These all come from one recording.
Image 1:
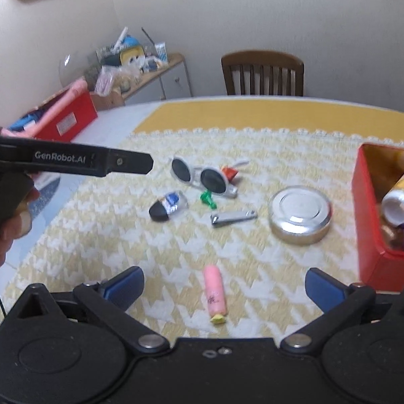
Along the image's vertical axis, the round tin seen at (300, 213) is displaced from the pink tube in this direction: up.
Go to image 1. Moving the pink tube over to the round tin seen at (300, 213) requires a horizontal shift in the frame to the right.
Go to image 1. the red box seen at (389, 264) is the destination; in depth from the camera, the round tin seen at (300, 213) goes closer
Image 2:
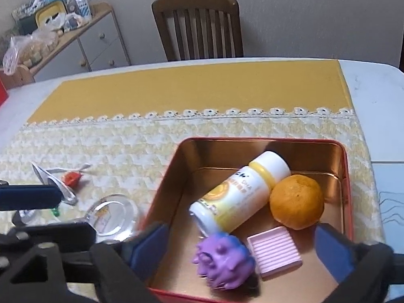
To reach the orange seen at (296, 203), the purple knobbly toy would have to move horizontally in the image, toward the right.
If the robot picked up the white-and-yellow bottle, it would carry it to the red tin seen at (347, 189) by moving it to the right in the frame.
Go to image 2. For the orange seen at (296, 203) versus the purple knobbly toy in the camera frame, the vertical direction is up.
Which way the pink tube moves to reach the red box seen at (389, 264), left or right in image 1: right.
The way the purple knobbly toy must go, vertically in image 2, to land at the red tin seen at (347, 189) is up.
